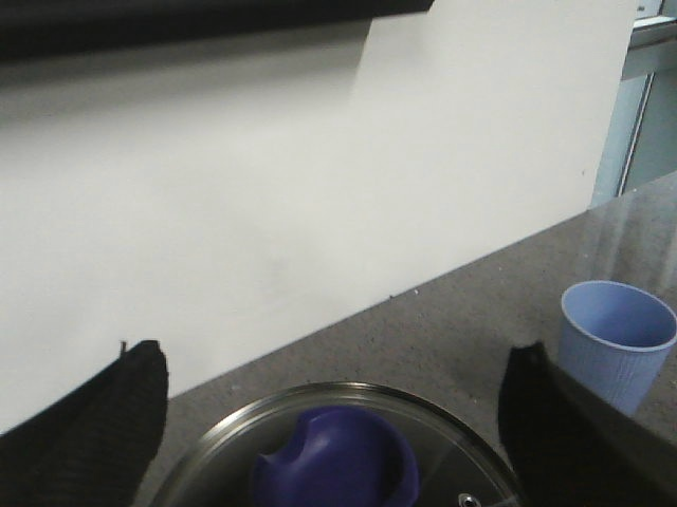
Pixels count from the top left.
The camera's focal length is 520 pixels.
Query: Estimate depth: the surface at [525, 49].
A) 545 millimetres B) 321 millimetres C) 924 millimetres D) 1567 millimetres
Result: A)
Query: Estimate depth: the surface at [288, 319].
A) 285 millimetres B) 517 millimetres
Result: B)
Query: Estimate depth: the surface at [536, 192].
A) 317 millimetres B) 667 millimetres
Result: B)
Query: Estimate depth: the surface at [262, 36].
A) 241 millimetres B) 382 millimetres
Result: B)
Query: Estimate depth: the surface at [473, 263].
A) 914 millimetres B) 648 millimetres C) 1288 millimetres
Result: B)
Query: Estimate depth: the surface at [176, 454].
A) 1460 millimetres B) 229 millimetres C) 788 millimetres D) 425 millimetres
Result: D)
